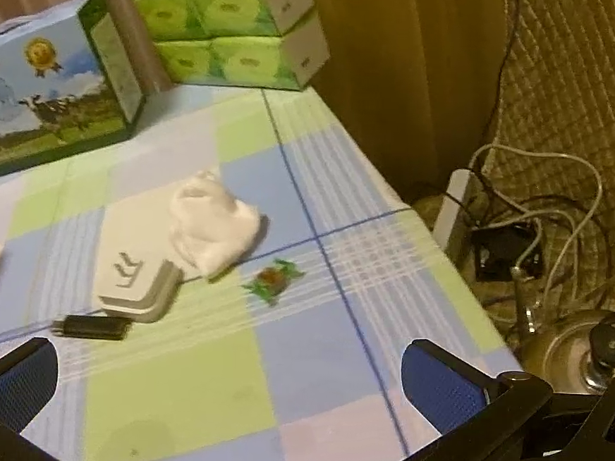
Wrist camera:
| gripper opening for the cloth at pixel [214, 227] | 3.4 in. |
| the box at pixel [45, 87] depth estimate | 27.4 in. |
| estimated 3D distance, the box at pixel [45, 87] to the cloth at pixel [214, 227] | 14.8 in. |
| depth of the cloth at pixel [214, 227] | 19.1 in. |
